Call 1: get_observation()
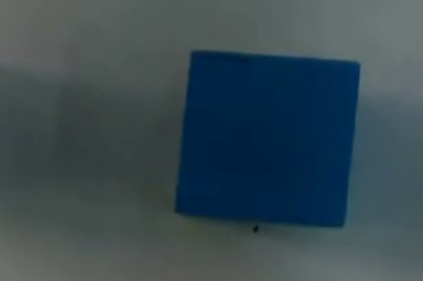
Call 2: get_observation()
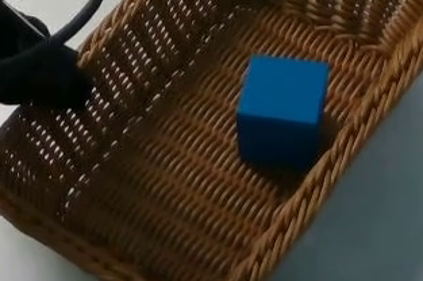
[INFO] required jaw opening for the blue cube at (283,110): 5.2 centimetres
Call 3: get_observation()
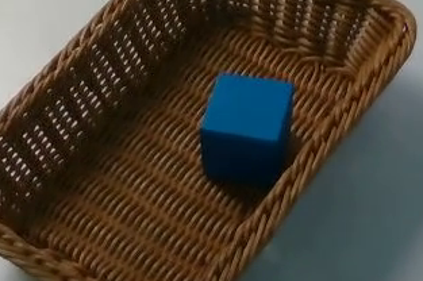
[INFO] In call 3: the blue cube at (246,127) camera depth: 51.4 centimetres
